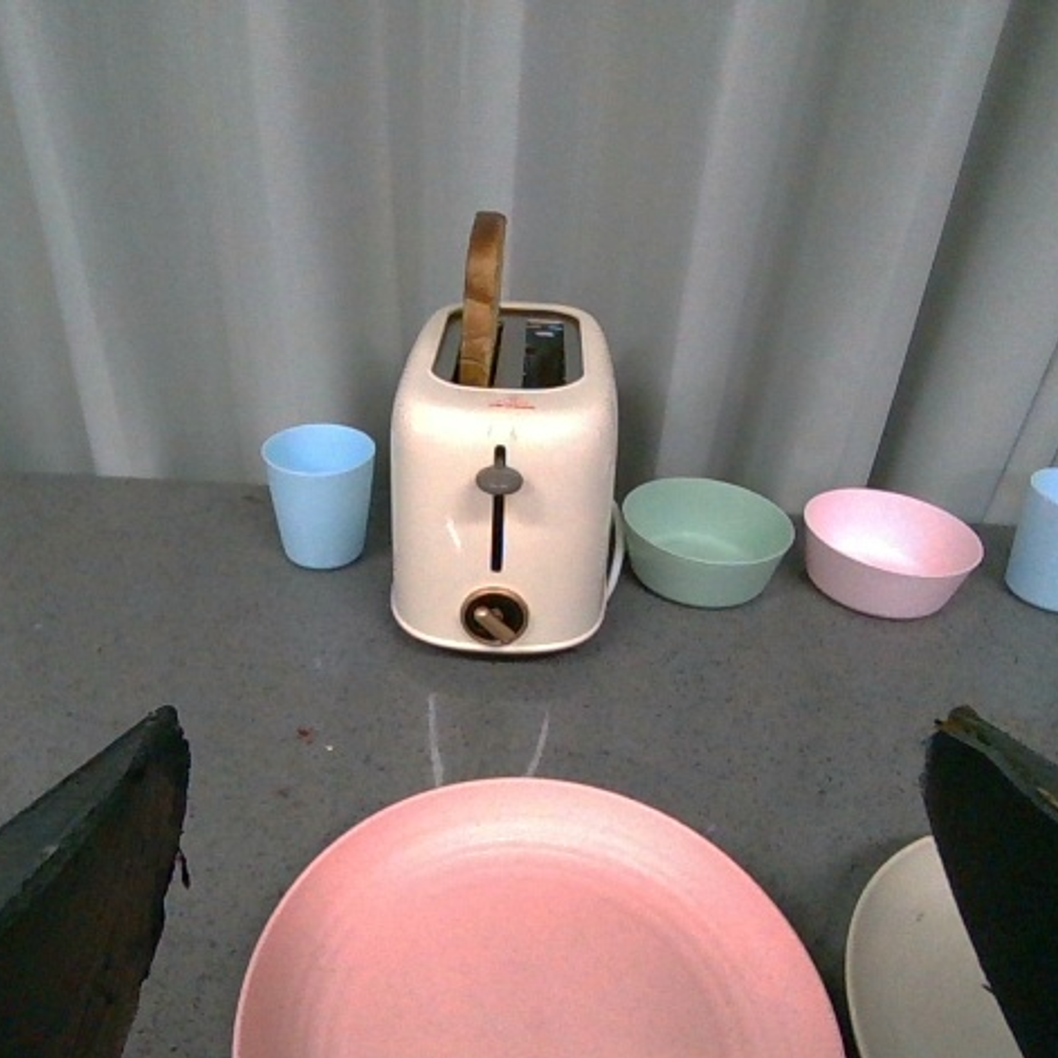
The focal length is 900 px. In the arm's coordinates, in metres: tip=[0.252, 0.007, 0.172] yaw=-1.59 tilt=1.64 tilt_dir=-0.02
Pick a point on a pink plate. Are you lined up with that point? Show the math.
Pink plate: pixel (531, 946)
Going straight down, the gripper lands: below the picture
Offset right in the picture ≈ 0.023 m
Offset up in the picture ≈ 0.196 m
Picture right, in the arm's axes = (cos(yaw), sin(yaw)) = (cos(-1.59), sin(-1.59)) = (-0.019, -1.000)
Picture up, in the arm's axes = (-sin(yaw), cos(yaw)) = (1.000, -0.019)
Move = offset right · picture right + offset up · picture up = 0.023 · (-0.019, -1.000) + 0.196 · (1.000, -0.019) = (0.196, -0.027) m
Target = tip + move = (0.252, 0.007) + (0.196, -0.027) = (0.448, -0.020) m
Length of the move = √(0.196² + (-0.027)²) = 0.198 m
Lined up (within 0.02 m)? 0.198 ≥ 0.02, so no
